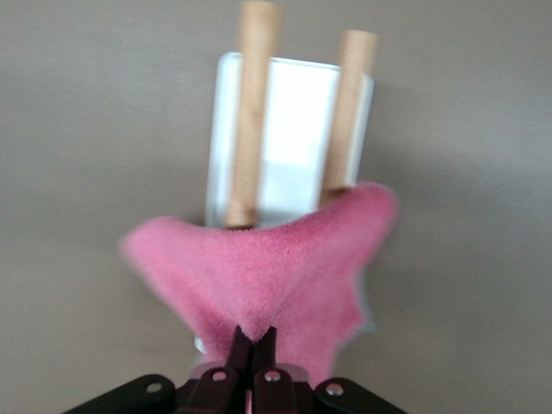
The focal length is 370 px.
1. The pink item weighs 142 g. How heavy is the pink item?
142 g
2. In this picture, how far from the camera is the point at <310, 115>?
27.5 centimetres
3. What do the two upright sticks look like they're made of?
Light-coloured wood
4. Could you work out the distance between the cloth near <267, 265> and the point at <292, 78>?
15.8 centimetres
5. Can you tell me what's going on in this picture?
A black gripper is at a fuzzy pink cloth, with two wooden sticks and a pale rectangular object with rounded corners just beyond it, on a plain grey-brown surface.
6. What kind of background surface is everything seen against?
A plain grey-brown surface
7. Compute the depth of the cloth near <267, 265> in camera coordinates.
15.8 centimetres
